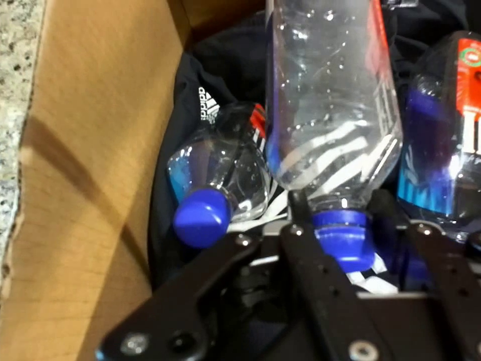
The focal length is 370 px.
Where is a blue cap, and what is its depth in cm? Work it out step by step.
Location: (203, 213)
Endpoints: (179, 237), (226, 199)
Size in pixels = √((226 − 179)² + (237 − 199)²) = 60 px
Actual size ≈ 3.4 cm
Distance from the camera = focal length × actual size ÷ size in pixels = 370 × 3.4 ÷ 60 = 21.0 cm
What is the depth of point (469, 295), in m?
0.090
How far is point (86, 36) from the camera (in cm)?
18.3
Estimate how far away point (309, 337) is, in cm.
8.5
